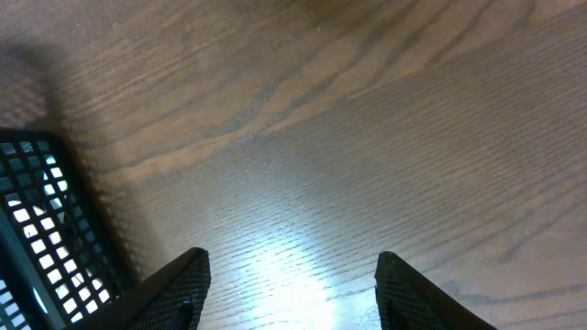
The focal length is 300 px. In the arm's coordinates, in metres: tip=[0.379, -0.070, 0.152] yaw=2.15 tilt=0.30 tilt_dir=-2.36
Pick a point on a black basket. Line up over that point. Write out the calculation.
Black basket: at (58, 247)
Going straight down, the gripper lands at: (303, 179)
Error right in the picture ~ -0.183 m
Error up in the picture ~ -0.046 m
Picture right, in the arm's axes = (cos(yaw), sin(yaw)) = (cos(2.15), sin(2.15)) = (-0.547, 0.837)
Picture up, in the arm's axes = (-sin(yaw), cos(yaw)) = (-0.837, -0.547)
Move = error right * picture right + error up * picture up = -0.183 * (-0.547, 0.837) + (-0.046) * (-0.837, -0.547) = (0.139, -0.128) m
New position = tip + move = (0.379, -0.070) + (0.139, -0.128) = (0.518, -0.198) m
Length of the move = sqrt(0.139**2 + (-0.128)**2) = 0.189 m
Lined up before moving (within 0.02 m)? 0.189 >= 0.02, so no
